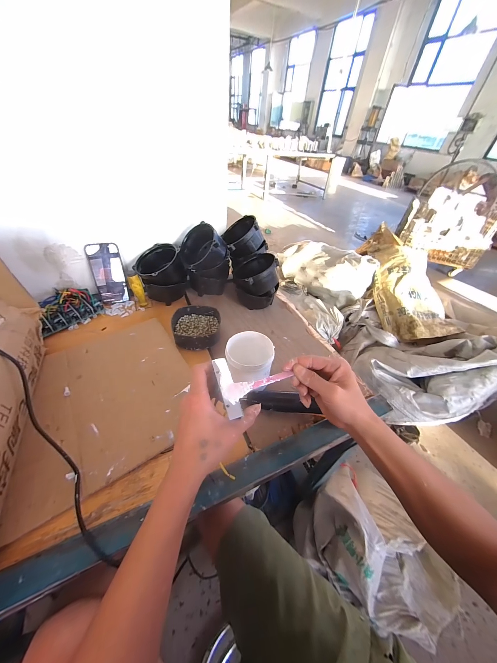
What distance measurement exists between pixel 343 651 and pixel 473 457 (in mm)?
1445

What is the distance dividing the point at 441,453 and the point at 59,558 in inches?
65.36

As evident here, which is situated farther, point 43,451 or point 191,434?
point 43,451

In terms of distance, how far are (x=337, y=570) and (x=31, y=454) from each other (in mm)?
873

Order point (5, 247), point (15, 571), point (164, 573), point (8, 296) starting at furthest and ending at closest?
1. point (5, 247)
2. point (8, 296)
3. point (15, 571)
4. point (164, 573)

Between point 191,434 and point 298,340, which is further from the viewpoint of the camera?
point 298,340

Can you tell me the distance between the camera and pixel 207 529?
502 millimetres

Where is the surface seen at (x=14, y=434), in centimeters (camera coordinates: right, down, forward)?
(-36.4, 16.0, 35.7)

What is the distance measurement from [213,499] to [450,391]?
1.252m

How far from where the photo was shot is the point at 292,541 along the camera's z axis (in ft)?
2.808

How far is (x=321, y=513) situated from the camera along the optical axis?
31.87 inches

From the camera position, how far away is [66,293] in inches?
24.93

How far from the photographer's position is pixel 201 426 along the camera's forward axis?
273 mm

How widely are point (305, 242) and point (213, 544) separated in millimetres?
1835

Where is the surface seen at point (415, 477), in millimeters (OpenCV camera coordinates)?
(221, 193, 304)

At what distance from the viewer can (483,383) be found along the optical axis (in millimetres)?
1090

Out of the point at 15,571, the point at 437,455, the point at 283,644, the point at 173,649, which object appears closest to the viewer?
the point at 15,571

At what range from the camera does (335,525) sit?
30.68 inches

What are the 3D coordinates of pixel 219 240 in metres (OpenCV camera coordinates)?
(-0.078, -0.246, 0.623)

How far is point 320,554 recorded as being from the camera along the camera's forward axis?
29.37 inches

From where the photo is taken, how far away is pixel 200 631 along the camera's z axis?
28.92 inches

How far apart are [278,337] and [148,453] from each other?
0.402 meters

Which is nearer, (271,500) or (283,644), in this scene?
(283,644)
